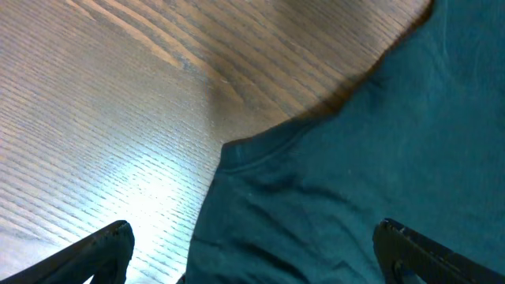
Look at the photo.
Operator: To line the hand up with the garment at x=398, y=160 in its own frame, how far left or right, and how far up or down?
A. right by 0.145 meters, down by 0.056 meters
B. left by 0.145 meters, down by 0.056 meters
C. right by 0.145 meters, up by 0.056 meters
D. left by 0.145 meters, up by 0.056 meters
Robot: A
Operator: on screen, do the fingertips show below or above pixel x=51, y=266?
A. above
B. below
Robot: A
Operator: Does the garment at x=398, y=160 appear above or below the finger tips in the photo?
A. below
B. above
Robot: B
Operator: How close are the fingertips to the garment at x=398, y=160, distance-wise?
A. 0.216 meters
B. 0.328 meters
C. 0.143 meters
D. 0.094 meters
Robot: A
